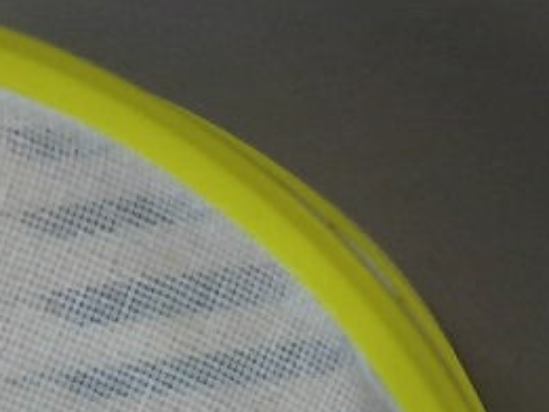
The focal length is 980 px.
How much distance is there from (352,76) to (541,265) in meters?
0.07

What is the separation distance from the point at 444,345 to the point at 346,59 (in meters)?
0.07

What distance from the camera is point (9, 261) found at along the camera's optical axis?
19.4 centimetres

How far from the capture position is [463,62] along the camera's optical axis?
24.5cm

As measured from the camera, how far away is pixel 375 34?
24.8 cm

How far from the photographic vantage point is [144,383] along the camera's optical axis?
0.628 feet

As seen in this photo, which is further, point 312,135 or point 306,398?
point 312,135

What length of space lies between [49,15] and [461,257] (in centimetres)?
11.9

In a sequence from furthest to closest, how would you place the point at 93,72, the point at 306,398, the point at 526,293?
1. the point at 526,293
2. the point at 306,398
3. the point at 93,72

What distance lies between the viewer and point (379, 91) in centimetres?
24.8

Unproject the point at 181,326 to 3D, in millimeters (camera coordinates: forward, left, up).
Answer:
(188, 17, -23)

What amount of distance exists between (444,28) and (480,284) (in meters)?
0.06

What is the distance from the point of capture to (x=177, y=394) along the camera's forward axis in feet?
0.62

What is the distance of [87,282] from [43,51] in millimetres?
51

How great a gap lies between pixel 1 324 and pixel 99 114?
0.06 m

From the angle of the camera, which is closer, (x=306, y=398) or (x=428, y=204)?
(x=306, y=398)

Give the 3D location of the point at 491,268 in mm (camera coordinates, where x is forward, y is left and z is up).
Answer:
(243, -54, -15)

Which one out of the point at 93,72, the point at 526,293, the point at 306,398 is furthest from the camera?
the point at 526,293

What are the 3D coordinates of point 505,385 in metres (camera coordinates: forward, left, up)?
(0.241, -0.058, -0.045)

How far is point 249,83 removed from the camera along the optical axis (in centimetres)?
25.3

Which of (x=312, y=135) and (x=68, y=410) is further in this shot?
(x=312, y=135)

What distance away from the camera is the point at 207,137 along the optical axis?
15.1 centimetres

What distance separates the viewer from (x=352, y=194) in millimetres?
249
